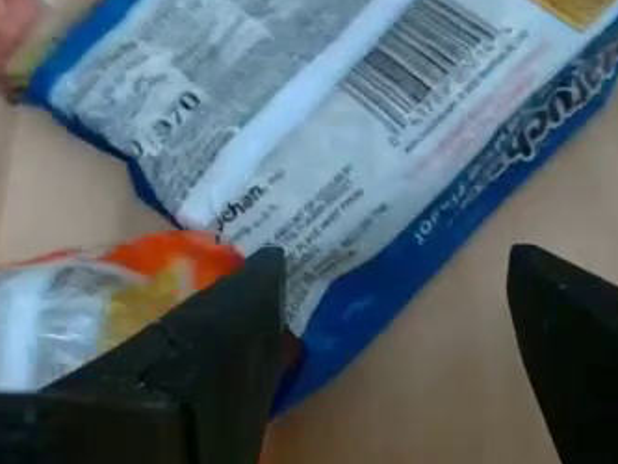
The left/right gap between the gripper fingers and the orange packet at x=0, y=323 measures 8 centimeters to the left.
